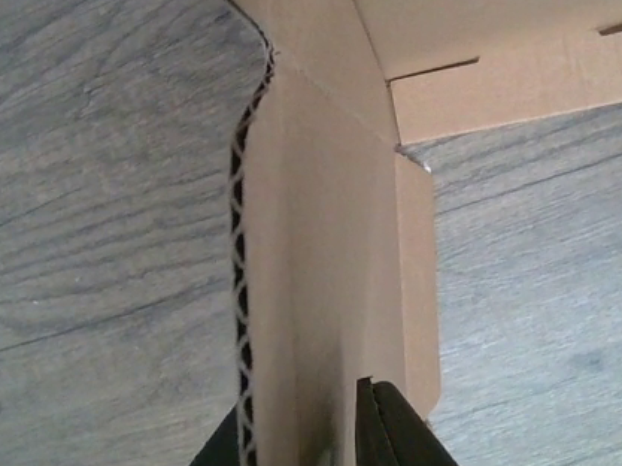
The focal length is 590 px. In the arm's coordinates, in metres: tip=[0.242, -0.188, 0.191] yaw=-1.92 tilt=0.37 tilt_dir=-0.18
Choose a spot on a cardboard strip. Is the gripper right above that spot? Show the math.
Cardboard strip: pixel (586, 70)
Spot straight below the gripper: (347, 247)
Offset right in the image: about 0.100 m
Offset up in the image: about 0.077 m
Image right, in the arm's axes = (cos(yaw), sin(yaw)) = (cos(-1.92), sin(-1.92)) = (-0.342, -0.940)
Image up, in the arm's axes = (-sin(yaw), cos(yaw)) = (0.940, -0.342)
Move = offset right * image right + offset up * image up = 0.100 * (-0.342, -0.940) + 0.077 * (0.940, -0.342) = (0.038, -0.120) m
New position = tip + move = (0.242, -0.188) + (0.038, -0.120) = (0.280, -0.308) m
Length of the move = sqrt(0.038^2 + (-0.120)^2) = 0.126 m
Lined up (within 0.02 m)? 0.126 >= 0.02, so no
